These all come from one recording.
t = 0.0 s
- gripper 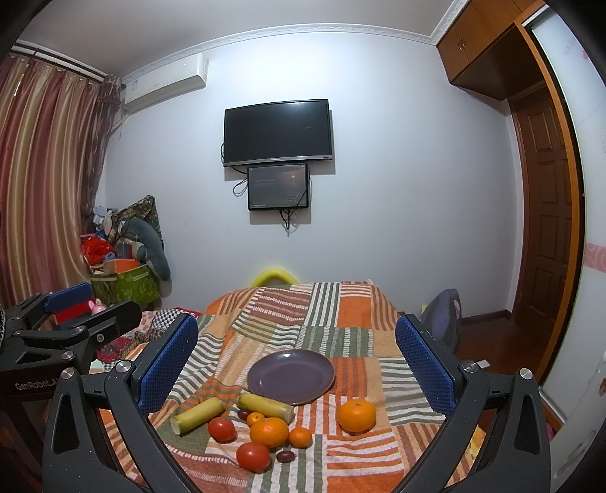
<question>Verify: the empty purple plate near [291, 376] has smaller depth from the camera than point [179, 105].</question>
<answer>Yep</answer>
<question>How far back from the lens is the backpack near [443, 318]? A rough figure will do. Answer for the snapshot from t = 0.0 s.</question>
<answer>About 126 cm</answer>
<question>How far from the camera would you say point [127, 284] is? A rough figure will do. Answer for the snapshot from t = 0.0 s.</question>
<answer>About 129 cm</answer>
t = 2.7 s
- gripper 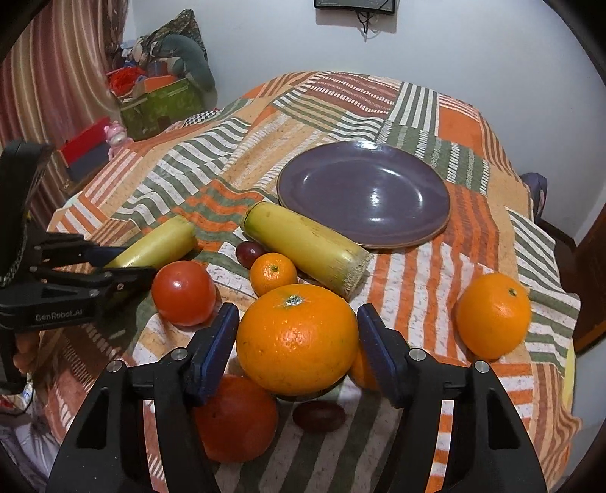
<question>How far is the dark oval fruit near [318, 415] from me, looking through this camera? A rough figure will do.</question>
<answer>About 10 cm</answer>
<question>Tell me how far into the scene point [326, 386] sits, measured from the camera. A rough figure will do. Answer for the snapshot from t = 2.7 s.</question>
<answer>About 10 cm</answer>
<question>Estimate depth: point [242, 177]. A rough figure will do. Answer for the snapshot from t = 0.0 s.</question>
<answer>About 152 cm</answer>
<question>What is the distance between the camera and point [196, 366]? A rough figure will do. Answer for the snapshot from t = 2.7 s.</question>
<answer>About 7 cm</answer>
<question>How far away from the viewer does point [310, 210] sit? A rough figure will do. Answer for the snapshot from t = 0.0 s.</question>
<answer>About 151 cm</answer>
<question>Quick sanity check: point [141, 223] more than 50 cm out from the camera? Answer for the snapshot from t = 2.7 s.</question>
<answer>Nope</answer>
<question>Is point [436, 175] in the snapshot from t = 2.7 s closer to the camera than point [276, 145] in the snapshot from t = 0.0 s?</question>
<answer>Yep</answer>
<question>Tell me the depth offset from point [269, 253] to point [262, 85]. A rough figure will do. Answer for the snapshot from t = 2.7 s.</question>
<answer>About 31 cm</answer>
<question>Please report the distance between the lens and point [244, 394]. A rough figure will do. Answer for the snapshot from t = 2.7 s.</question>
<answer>About 9 cm</answer>
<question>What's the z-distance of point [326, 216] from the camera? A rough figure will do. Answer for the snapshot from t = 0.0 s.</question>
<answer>About 151 cm</answer>
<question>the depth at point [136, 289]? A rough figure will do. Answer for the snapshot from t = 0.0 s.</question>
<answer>About 137 cm</answer>
